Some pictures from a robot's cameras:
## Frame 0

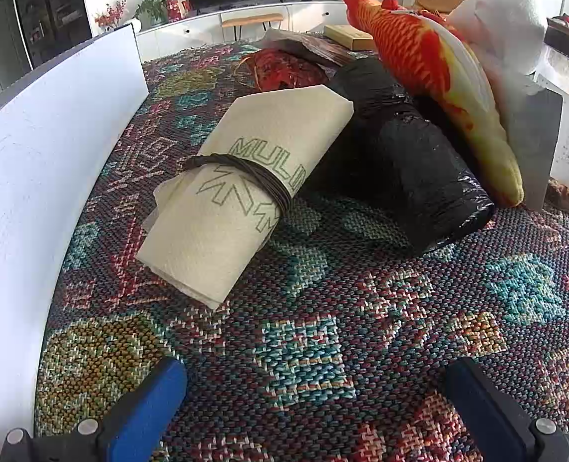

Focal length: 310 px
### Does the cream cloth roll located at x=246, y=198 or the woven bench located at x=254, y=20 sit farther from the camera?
Probably the woven bench.

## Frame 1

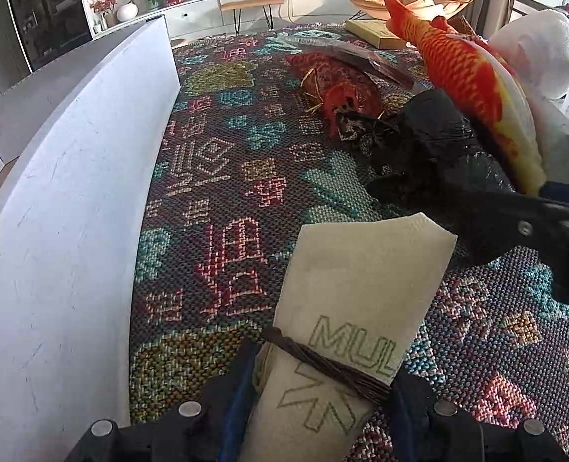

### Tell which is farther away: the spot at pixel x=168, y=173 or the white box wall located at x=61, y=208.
The spot at pixel x=168, y=173 is further away.

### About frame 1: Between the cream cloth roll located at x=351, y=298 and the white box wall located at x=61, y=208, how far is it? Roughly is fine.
Around 12 cm, point to point.

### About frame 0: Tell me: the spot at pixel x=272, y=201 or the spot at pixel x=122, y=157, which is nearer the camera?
The spot at pixel x=272, y=201, it seems.

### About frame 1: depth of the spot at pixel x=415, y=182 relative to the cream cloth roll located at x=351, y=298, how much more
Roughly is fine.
My estimate is 7 cm.

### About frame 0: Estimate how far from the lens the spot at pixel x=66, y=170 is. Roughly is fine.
It's roughly 17 cm from the lens.

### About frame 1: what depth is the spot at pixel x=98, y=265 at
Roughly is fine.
Maybe 13 cm.

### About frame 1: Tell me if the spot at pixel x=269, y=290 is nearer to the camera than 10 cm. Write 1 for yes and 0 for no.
0

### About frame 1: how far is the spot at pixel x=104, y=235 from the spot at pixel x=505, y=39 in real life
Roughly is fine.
The distance is about 31 cm.

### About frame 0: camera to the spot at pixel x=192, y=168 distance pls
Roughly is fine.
14 cm, roughly.

